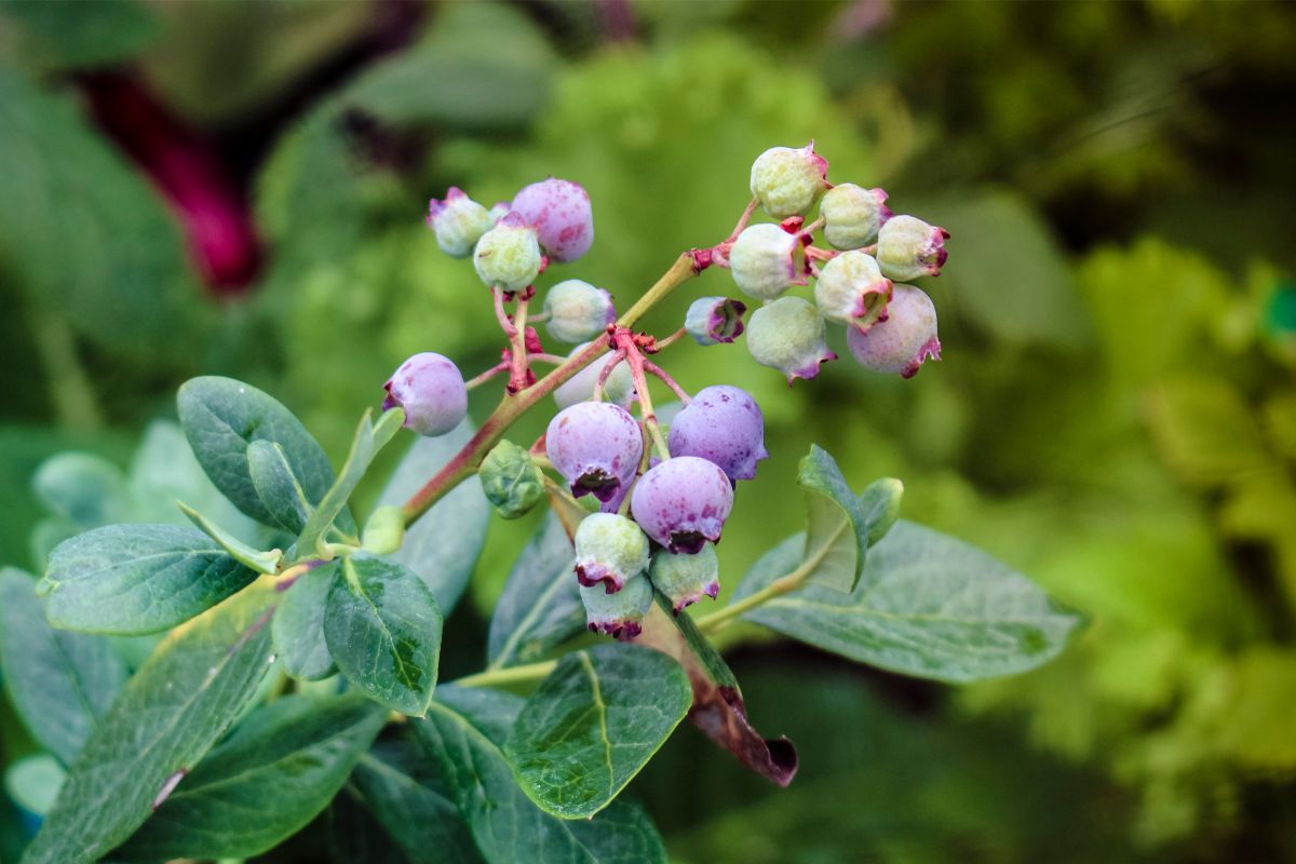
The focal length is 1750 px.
> Could you tell me the width of the green leaf located at [920, 610]?
Close to 0.02 m.
> What's the real length of the green leaf located at [920, 610], longest dimension?
About 0.05 m.
> Estimate the ripe purple blueberry located at [683, 502]'s real width, not how big it looks in the image.
About 0.01 m across.
> Which object lies further away from the lens, the green leaf located at [920, 610] or the oval leaf located at [137, 579]?
The green leaf, it's more distant.
> What's the minimum gripper opening that fits around the unripe green berry located at [788, 338]?
I'd put it at 0.01 m.
> How far is the unripe green berry located at [788, 338] located from the green leaf located at [920, 610]?
Just about 0.06 m.
> Between the ripe purple blueberry located at [683, 502] and the oval leaf located at [137, 579], how far is it?
Straight line: 0.07 m.
